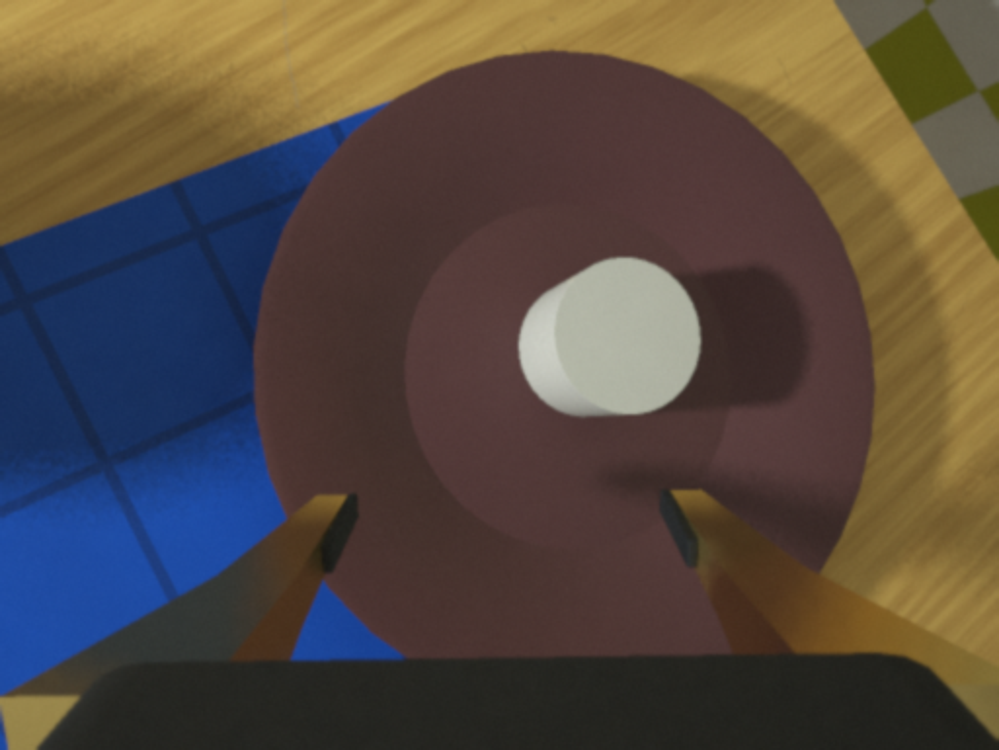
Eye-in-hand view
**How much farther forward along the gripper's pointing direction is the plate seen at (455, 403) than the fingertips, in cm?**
5.0

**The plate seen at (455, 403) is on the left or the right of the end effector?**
left

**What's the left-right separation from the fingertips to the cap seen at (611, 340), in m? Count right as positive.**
0.024

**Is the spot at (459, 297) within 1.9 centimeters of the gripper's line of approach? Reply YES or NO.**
NO

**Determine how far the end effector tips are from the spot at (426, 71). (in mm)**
125

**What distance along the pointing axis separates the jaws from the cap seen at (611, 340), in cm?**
3.3

